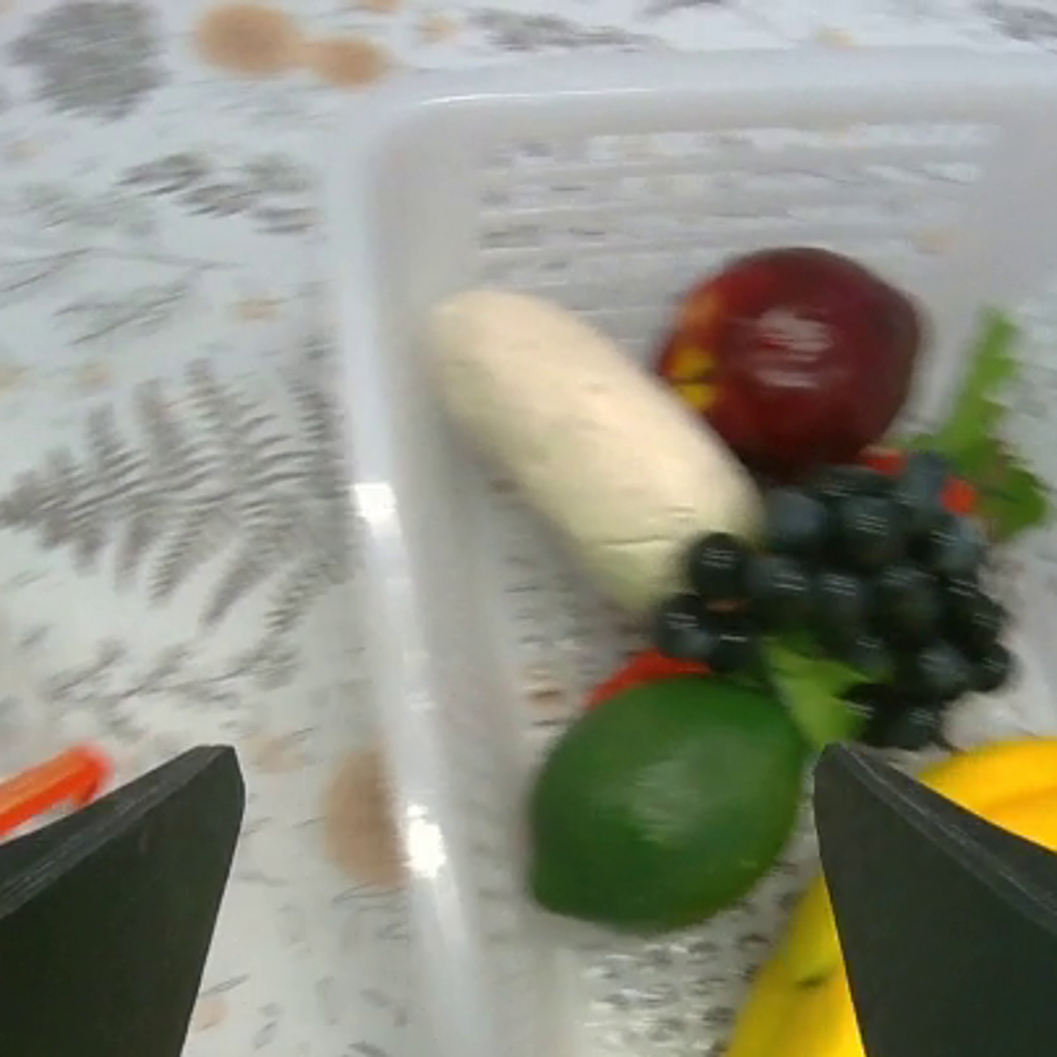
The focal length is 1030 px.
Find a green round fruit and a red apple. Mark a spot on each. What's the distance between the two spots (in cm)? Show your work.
Green round fruit: pixel (664, 797), depth ≈ 25.9 cm
Red apple: pixel (794, 353), depth ≈ 30.0 cm
Gap across the image ≈ 13.1 cm
Depth gap = 30.0 - 25.9 = 4.1 cm
Straight-line distance = √(gap across the image² + depth gap²) = √(13.1² + 4.1²) = 13.7 cm
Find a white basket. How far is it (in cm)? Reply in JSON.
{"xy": [403, 601], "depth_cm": 23.0}
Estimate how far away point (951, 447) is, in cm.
35.7
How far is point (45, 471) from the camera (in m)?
0.34
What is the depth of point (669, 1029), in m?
0.31
